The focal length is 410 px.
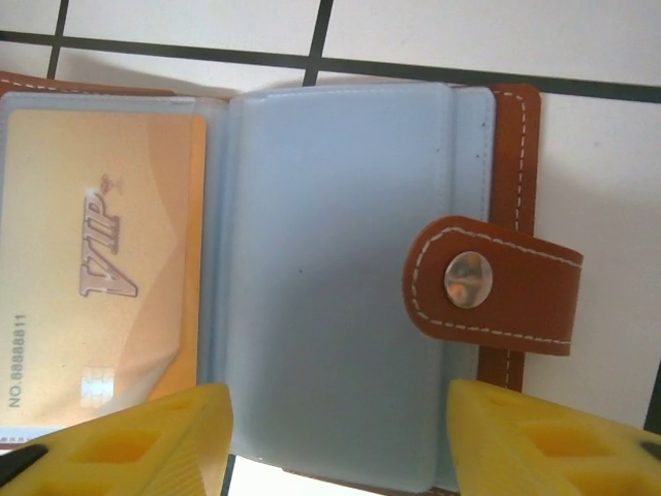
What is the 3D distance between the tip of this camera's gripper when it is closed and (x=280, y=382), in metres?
0.02

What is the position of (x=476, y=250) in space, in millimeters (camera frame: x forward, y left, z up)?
(76, -28, 0)

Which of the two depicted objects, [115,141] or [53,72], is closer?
[115,141]

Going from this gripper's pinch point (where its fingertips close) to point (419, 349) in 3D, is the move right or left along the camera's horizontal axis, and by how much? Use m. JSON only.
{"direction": "right", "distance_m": 0.019}

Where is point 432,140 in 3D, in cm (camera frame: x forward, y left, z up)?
(9.7, -2.4, 2.7)

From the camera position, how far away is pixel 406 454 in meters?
0.10

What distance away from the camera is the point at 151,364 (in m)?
0.11

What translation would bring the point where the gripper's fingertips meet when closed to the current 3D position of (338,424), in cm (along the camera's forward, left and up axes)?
(0.6, 0.0, -0.8)

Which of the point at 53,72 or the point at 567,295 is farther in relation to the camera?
the point at 53,72

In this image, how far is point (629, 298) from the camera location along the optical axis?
0.09 metres

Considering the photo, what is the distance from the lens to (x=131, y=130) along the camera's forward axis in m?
0.11

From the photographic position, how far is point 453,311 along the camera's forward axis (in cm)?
7.7

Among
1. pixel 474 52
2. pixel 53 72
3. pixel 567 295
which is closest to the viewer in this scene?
pixel 567 295

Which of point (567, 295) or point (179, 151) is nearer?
point (567, 295)

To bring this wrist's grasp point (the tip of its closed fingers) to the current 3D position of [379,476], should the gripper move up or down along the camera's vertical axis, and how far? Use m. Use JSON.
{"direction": "down", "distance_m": 0.019}

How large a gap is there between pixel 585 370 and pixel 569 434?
3.2 centimetres

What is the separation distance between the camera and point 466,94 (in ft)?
0.32

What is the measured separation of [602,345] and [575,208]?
33 millimetres

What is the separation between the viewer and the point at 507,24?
0.335 feet

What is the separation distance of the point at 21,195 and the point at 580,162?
0.481ft

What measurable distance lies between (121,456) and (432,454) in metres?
0.07

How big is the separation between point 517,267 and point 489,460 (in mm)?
36

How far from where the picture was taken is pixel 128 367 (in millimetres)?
111

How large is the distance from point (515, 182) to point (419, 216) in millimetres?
25

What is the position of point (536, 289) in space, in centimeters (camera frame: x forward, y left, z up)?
(8.1, -4.1, -0.7)

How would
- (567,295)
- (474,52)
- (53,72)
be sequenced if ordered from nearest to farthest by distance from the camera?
(567,295), (474,52), (53,72)

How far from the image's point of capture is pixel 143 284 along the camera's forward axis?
11.0 cm
